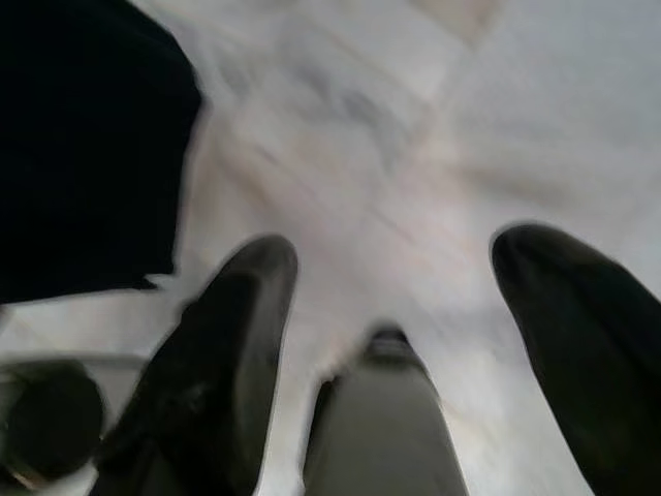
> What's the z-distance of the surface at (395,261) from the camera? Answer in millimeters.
627
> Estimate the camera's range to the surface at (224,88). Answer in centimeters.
71.1
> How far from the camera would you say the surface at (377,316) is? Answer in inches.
24.5
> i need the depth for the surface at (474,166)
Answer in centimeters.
62.5
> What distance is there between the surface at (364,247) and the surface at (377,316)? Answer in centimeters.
10.6
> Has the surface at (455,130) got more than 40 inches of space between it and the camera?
No.
